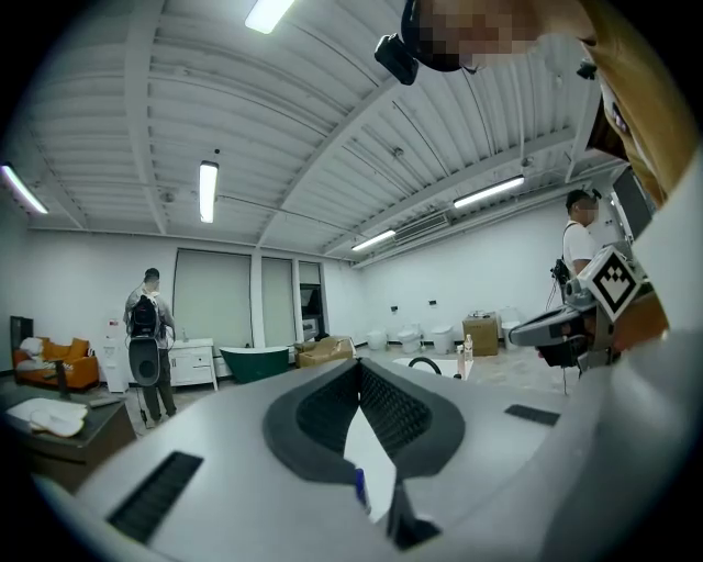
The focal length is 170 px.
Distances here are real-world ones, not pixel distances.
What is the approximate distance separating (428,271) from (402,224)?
134.0cm

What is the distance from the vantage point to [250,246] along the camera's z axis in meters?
3.314

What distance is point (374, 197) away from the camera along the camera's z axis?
255.2 cm

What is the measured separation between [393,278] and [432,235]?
5.305 ft

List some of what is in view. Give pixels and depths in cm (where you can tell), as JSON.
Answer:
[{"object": "standing person", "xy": [146, 329]}, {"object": "faucet", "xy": [421, 359], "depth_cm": 74.2}, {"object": "green tub", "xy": [254, 359], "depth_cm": 234.8}]

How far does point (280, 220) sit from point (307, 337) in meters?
2.767

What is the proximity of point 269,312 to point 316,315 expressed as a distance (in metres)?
1.251

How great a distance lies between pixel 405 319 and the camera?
4.250 m

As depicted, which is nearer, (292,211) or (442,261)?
(292,211)

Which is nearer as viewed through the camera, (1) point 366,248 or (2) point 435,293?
(2) point 435,293

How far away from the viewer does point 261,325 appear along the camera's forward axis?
3147mm

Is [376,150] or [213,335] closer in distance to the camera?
[376,150]

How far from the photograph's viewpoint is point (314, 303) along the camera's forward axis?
430.3 centimetres

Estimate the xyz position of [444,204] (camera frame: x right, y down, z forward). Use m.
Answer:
(1.725, -1.435, 2.785)

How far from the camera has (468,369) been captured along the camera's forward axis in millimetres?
1017

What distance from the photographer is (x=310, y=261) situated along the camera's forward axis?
4303mm

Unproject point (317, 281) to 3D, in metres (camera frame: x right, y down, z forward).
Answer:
(-0.968, 0.045, 4.472)

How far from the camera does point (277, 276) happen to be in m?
3.698
